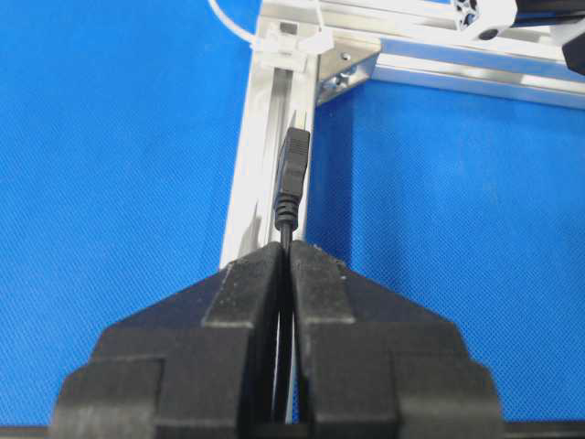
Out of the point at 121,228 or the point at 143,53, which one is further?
the point at 143,53

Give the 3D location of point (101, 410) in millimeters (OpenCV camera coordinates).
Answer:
(-25, 24, 79)

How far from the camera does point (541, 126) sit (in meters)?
0.292

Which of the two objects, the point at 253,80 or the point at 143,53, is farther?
the point at 143,53

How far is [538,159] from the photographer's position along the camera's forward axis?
0.281 metres

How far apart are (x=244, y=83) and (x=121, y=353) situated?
0.218m

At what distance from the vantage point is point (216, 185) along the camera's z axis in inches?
10.04

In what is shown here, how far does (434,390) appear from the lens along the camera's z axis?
0.078 m

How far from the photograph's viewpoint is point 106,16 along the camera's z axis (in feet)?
0.983

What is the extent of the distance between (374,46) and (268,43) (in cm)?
5.3

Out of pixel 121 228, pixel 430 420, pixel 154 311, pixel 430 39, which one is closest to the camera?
pixel 430 420

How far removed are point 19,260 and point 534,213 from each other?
217 millimetres

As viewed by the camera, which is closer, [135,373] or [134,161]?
[135,373]

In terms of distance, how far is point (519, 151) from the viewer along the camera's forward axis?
0.926ft

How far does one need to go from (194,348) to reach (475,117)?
9.43 inches

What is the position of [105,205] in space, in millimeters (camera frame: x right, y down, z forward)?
(-75, -9, 245)

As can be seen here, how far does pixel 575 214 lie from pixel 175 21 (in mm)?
214

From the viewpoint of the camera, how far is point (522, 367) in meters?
0.226

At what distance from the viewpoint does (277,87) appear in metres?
0.255

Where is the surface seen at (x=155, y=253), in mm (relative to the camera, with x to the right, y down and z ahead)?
(-53, 10, 236)

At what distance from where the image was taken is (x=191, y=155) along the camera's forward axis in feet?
0.858

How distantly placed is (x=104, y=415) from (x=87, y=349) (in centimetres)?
14.4

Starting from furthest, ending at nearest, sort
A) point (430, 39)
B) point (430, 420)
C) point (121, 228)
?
point (430, 39) > point (121, 228) > point (430, 420)
